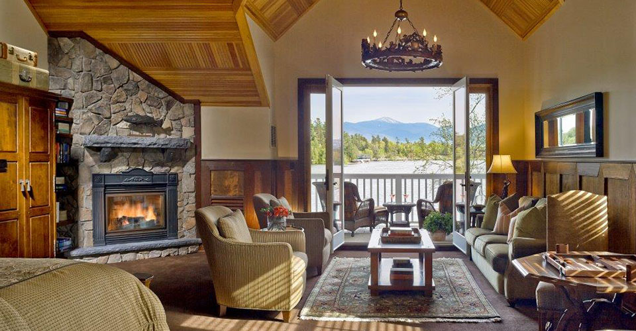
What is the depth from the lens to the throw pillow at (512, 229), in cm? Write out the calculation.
Edge pixels: (514, 216), (509, 242)
Actual size across the line of sight ≈ 25.2 cm
Size in the image = √((514 − 509)² + (242 − 216)²) = 26 px
Focal length ≈ 500 px
Distance from the camera = focal length × actual size ÷ size in the image = 500 × 25.2 ÷ 26 = 484.6 cm
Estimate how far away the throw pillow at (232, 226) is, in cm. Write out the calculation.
Edge pixels: (237, 209), (250, 242)
Actual size across the line of sight ≈ 30.0 cm
Size in the image = √((250 − 237)² + (242 − 209)²) = 35 px
Distance from the camera = focal length × actual size ÷ size in the image = 500 × 30.0 ÷ 35 = 428.6 cm
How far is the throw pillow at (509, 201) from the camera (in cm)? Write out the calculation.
Edge pixels: (499, 206), (519, 196)
Actual size across the line of sight ≈ 25.7 cm
Size in the image = √((519 − 499)² + (206 − 196)²) = 22 px
Distance from the camera = focal length × actual size ÷ size in the image = 500 × 25.7 ÷ 22 = 584.1 cm
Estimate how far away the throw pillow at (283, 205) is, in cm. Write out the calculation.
Edge pixels: (268, 203), (293, 215)
Actual size across the line of sight ≈ 33.3 cm
Size in the image = √((293 − 268)² + (215 − 203)²) = 28 px
Distance from the camera = focal length × actual size ÷ size in the image = 500 × 33.3 ÷ 28 = 594.6 cm
